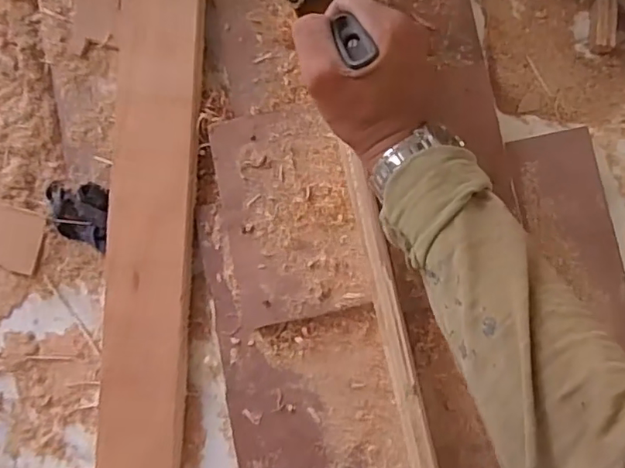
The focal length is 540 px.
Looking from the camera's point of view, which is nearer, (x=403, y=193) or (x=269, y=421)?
(x=403, y=193)

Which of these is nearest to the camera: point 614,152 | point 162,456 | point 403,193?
point 403,193

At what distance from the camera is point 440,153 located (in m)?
0.322

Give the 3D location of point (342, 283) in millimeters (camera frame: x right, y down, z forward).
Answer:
(30, 43, 481)

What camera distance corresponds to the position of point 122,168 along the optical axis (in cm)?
53.1

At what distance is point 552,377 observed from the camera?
0.246m

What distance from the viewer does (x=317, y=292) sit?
48.5cm

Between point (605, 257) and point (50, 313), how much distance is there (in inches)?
20.83

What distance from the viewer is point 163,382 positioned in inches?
20.47

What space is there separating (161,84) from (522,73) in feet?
1.102

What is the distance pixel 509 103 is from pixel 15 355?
0.530 meters

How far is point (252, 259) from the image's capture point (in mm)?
498

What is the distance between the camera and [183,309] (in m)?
0.530

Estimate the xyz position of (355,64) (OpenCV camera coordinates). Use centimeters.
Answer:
(2.7, -10.2, 31.7)

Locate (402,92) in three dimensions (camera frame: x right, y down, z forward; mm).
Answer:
(57, -89, 328)

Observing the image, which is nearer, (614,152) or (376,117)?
(376,117)

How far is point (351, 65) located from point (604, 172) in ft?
0.987

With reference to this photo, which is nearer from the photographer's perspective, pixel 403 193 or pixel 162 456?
pixel 403 193

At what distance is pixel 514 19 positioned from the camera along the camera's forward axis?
0.487 m

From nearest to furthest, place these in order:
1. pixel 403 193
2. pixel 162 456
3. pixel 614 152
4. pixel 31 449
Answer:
pixel 403 193 < pixel 614 152 < pixel 162 456 < pixel 31 449

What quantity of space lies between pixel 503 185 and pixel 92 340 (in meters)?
0.414

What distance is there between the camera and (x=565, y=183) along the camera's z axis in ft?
1.510

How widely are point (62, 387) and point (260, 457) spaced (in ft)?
0.675
